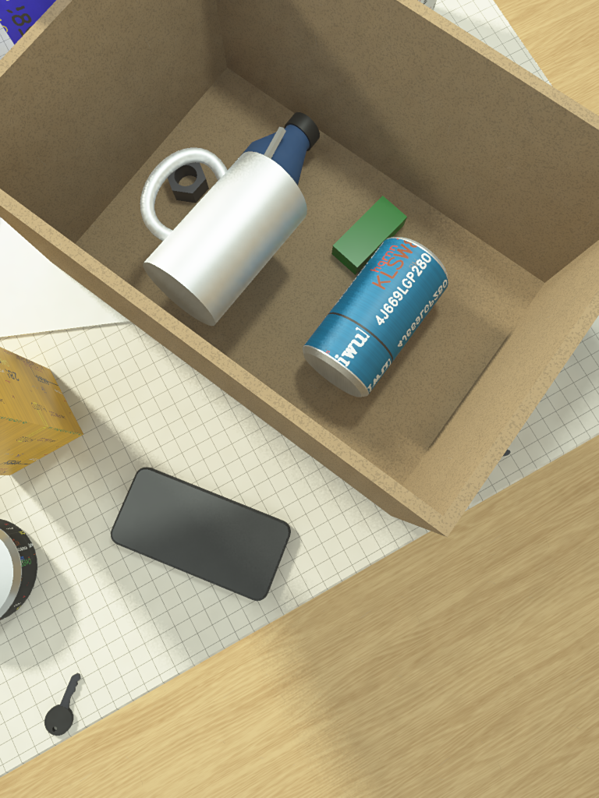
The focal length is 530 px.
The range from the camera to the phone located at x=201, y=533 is 17.3in.
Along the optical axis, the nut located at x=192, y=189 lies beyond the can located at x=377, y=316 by 2.7in.
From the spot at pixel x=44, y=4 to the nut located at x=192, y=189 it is 6.3in.
